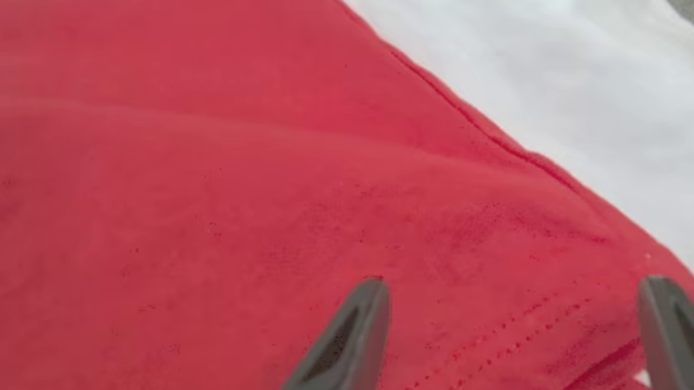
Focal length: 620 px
**How far away from the viewer does the spot at pixel 45,75 sit?**
173 mm

**Given 300 mm, is the spot at pixel 101,257 nearer the camera than that? Reply YES or NO.**
YES

**How far off is the spot at pixel 43,114 from the spot at pixel 540,201?**
112 mm

**Report the depth value at the spot at pixel 540,201.**
132 mm

**Say the depth of the spot at pixel 104,46.**
178 mm

**What's the depth of the spot at pixel 661,34 in this frame?**
164 mm

